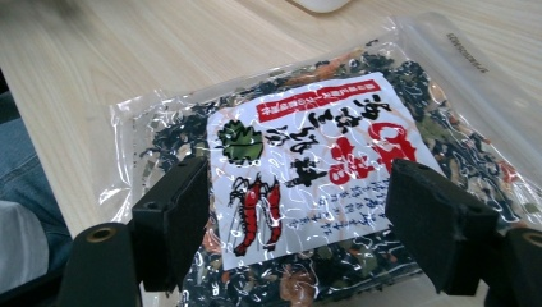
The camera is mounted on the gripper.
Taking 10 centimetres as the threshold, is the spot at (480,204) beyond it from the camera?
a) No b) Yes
a

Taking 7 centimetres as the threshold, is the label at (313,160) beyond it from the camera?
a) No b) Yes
b

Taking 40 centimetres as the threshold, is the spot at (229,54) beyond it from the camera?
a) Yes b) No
b

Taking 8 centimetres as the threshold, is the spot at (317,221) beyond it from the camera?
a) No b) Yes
b

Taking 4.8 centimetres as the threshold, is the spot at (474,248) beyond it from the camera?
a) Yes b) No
a

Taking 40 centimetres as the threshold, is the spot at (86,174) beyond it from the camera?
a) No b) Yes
a

